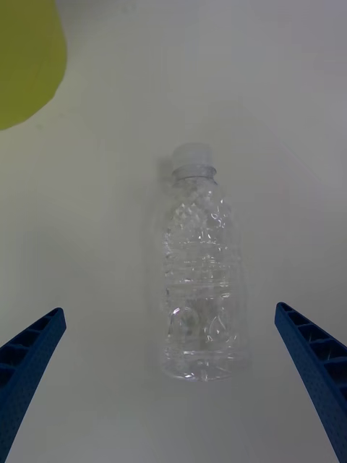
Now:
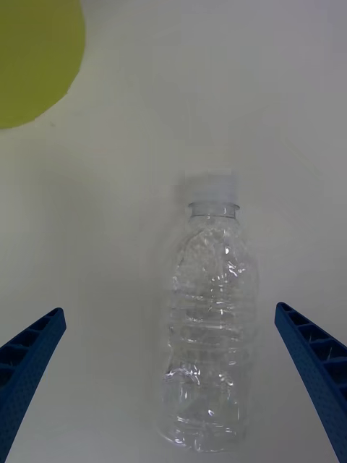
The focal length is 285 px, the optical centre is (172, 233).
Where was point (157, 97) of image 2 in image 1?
[135, 94]
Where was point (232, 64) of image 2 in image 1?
[195, 64]
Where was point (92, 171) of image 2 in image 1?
[82, 160]
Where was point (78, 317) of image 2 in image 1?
[79, 292]
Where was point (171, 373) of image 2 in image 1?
[174, 312]
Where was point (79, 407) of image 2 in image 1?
[88, 377]
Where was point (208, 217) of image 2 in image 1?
[190, 179]
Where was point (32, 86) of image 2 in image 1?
[25, 87]
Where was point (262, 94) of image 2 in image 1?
[223, 85]
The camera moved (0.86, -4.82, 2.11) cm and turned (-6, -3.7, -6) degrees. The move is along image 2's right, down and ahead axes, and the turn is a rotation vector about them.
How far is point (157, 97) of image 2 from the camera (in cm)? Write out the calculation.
In image 1: (135, 94)
Lens distortion: small
Corrected for the turn = (135, 94) rotated by (6, 3.7, 6) degrees = (169, 53)
Parallax in y = 53 − 97 = -44 px
Pixels from centre = 53 − 233 = -180 px
Depth = (focal length × move down − pixels from centre × move ahead) / parallax = (285 × (-4.82) − (-180) × 2.11) / (-44) = (-1373.7 − (-379.8)) / (-44) = -993.9 / (-44) = 22.6 cm
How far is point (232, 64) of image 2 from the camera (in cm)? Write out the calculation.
In image 1: (195, 64)
Lens distortion: small
Corrected for the turn = (195, 64) rotated by (6, 3.7, 6) degrees = (237, 24)
Parallax in y = 24 − 64 = -40 px
Pixels from centre = 24 − 233 = -209 px
Depth = (focal length × move down − pixels from centre × move ahead) / parallax = (285 × (-4.82) − (-209) × 2.11) / (-40) = (-1373.7 − (-440.99)) / (-40) = -932.71 / (-40) = 23.3 cm
